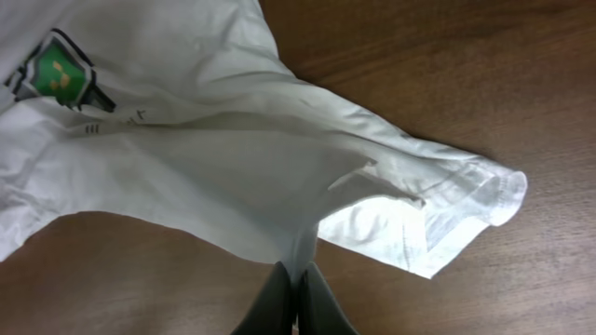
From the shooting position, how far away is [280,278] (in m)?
0.08

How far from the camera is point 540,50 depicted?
242 millimetres

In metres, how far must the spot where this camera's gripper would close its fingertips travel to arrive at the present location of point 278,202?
0.17

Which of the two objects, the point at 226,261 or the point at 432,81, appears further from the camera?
the point at 226,261

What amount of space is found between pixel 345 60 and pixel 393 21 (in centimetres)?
5.2

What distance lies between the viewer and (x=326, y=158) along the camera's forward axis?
26.4 centimetres

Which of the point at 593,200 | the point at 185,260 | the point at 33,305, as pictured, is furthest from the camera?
the point at 33,305

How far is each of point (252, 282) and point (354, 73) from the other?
23.2cm

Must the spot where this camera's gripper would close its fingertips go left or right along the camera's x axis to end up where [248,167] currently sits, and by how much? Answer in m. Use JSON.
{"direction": "left", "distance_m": 0.042}

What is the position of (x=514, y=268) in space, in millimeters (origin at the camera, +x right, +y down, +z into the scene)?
(194, 90, 265)

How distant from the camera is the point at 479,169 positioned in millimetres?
242

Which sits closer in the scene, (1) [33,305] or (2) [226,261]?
(2) [226,261]

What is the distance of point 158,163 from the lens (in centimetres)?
28.2

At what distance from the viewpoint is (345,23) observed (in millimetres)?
269

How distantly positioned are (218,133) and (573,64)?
29.9 cm

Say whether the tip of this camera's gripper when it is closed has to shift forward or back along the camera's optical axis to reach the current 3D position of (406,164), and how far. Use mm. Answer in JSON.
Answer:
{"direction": "forward", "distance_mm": 157}

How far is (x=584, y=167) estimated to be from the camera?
0.24 meters

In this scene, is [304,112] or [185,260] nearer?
[304,112]

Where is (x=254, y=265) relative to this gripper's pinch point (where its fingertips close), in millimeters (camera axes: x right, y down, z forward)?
(-42, 68, 219)

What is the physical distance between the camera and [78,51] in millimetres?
324

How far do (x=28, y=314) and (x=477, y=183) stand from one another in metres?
0.54

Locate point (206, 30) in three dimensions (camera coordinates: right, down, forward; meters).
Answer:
(-0.082, -0.126, 0.278)

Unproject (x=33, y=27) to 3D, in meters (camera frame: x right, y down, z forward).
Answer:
(-0.284, -0.151, 0.326)

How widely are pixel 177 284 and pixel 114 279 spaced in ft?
0.27

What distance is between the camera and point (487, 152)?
25.8 cm

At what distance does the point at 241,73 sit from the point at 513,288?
1.018 ft

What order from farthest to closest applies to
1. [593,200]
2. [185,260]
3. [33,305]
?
[33,305] → [185,260] → [593,200]
